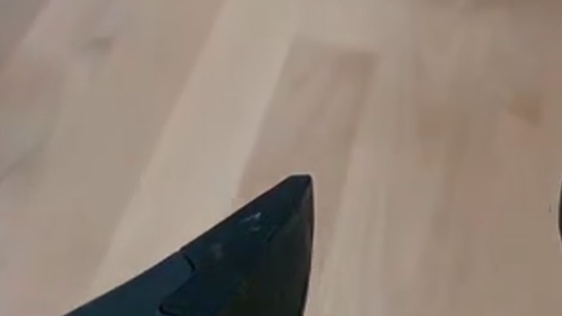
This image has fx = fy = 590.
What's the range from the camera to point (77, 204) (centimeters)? About 29.2 centimeters.
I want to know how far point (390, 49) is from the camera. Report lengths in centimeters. About 32.3 centimeters.
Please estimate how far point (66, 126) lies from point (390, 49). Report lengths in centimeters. About 17.2 centimeters.
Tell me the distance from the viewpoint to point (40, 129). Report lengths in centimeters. About 31.2 centimeters.
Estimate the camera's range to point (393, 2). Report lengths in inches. About 13.3 inches.
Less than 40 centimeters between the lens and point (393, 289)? Yes.
